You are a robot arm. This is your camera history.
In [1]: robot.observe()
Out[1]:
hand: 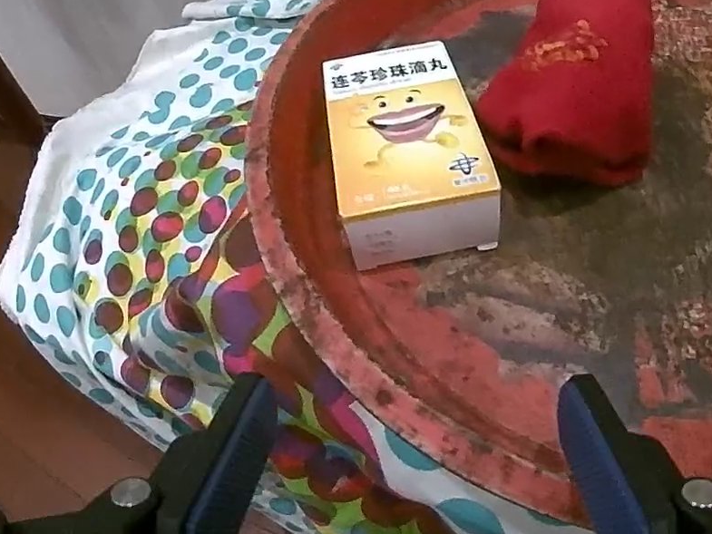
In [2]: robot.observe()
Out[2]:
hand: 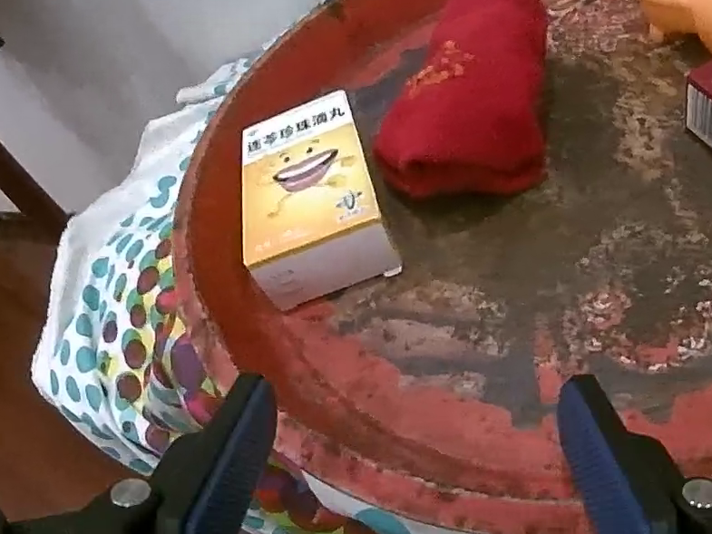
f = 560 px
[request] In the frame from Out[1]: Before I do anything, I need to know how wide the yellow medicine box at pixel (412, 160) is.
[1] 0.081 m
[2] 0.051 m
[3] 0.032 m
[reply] 2
